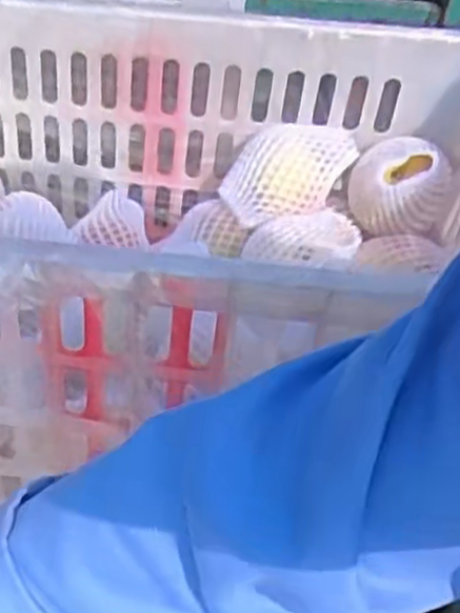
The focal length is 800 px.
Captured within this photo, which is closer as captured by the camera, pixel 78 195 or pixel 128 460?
pixel 128 460

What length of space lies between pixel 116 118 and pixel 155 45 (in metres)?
0.084

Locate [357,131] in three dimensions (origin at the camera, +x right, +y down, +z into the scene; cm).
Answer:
(10.8, -15.0, 75.1)

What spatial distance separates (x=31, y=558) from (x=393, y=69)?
1.710ft

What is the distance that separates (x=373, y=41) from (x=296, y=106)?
8.8 centimetres

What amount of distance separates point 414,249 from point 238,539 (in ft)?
1.490

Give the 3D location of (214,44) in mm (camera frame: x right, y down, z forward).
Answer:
(-16, -214, 702)

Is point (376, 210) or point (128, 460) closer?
point (128, 460)

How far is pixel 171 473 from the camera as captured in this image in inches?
13.12

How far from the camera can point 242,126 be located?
761mm

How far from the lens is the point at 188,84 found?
73.0 centimetres

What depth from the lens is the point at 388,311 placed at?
17.91 inches

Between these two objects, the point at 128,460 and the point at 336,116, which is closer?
the point at 128,460

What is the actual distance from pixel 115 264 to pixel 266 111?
0.364 m

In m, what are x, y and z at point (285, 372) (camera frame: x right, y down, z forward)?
(0.023, 0.028, 0.338)

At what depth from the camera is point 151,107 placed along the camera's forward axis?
0.748 m

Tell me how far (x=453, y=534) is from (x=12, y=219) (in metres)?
0.491

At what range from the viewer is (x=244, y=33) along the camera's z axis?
27.40 inches

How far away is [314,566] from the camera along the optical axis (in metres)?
0.287

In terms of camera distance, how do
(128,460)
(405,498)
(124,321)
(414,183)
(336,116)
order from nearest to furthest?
(405,498), (128,460), (124,321), (414,183), (336,116)

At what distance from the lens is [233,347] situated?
489 millimetres

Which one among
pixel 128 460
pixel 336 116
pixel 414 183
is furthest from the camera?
pixel 336 116

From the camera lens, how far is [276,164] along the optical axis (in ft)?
2.308
